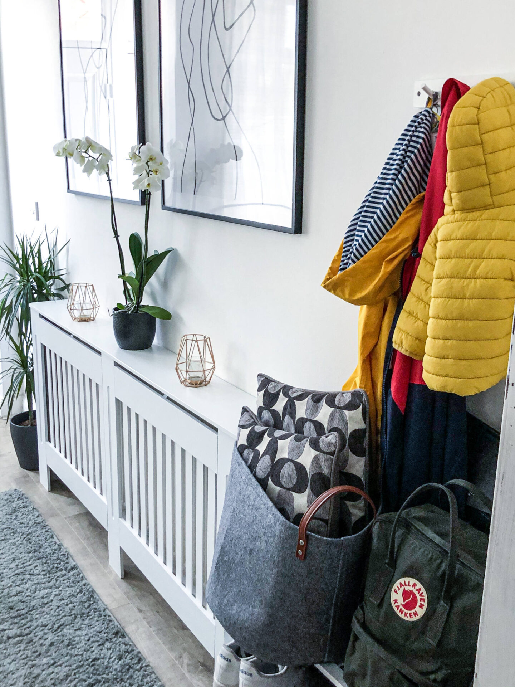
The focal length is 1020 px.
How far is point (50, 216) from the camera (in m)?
3.850
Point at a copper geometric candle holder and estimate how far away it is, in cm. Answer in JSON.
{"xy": [195, 360], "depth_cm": 272.1}
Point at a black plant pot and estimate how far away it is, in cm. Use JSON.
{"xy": [25, 441], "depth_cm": 383.4}
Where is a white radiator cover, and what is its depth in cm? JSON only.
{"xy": [138, 453], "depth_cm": 291.5}
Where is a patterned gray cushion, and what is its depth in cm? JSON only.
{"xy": [323, 422], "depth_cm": 214.3}
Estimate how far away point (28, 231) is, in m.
4.083
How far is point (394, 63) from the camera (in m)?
2.114
